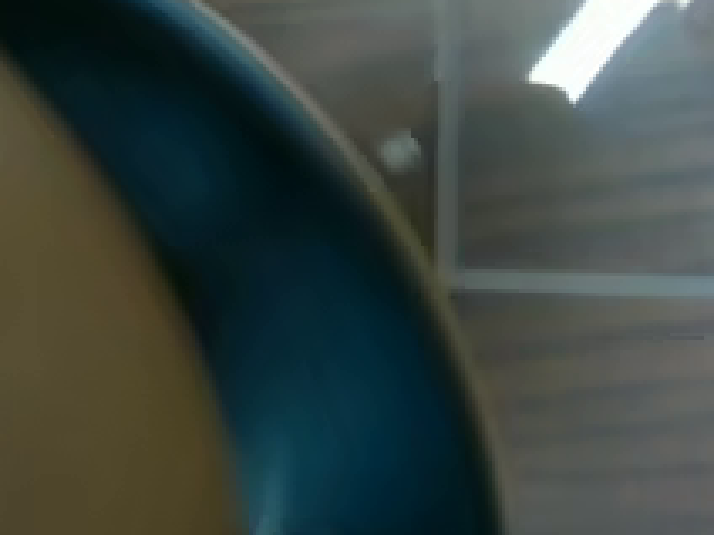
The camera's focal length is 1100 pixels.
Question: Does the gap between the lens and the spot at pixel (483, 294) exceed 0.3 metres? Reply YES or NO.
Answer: NO.

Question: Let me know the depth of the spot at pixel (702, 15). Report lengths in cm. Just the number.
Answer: 19.5

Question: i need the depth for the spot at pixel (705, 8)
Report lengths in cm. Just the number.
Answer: 19.5

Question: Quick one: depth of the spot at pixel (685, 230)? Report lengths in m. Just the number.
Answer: 0.199

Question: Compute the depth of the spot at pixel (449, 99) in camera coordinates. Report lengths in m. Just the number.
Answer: 0.200

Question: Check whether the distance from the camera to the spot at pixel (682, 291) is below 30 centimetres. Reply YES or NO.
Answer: YES.

